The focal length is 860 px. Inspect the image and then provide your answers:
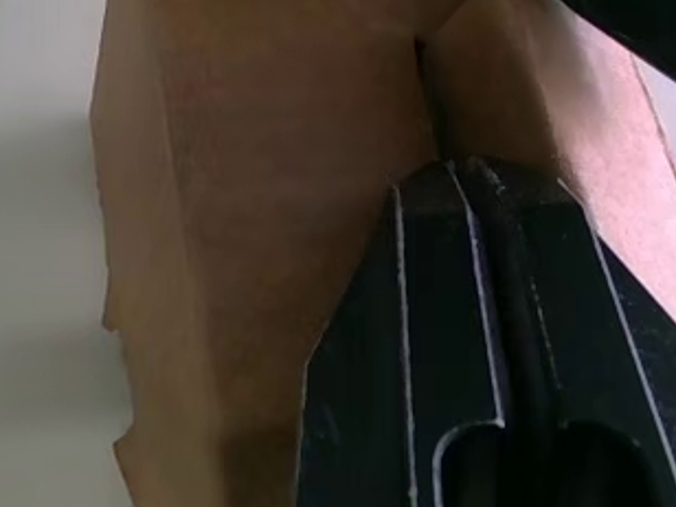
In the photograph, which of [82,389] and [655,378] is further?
[82,389]

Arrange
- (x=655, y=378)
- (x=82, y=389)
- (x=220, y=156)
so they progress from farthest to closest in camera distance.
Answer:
(x=82, y=389), (x=220, y=156), (x=655, y=378)

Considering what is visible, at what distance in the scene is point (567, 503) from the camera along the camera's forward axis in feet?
0.210

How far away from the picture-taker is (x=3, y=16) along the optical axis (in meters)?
0.155

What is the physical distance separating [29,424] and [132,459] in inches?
0.75

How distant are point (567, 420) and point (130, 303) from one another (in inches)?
2.87

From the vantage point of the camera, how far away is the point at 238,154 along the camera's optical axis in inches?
3.71

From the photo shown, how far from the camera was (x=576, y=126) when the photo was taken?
0.100m

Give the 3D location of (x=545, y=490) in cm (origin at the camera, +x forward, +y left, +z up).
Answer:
(6.4, -1.5, -1.7)

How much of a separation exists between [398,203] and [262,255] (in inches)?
0.63

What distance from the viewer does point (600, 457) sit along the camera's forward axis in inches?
2.43

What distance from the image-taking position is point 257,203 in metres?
0.093

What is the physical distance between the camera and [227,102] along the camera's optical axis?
9.6cm

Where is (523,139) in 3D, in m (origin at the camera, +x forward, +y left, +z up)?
(0.101, -0.022, 0.013)

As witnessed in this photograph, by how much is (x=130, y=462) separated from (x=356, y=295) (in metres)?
0.064

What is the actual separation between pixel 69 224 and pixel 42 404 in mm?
29

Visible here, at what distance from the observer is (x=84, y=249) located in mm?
146

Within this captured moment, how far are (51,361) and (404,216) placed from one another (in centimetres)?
7.3

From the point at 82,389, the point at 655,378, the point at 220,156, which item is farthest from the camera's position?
the point at 82,389

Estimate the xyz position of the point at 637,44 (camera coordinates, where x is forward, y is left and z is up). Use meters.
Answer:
(0.096, -0.035, 0.024)

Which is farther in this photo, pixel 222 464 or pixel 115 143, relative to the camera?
pixel 115 143

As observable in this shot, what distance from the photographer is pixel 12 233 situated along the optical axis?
143 millimetres

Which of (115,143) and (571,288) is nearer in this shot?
(571,288)
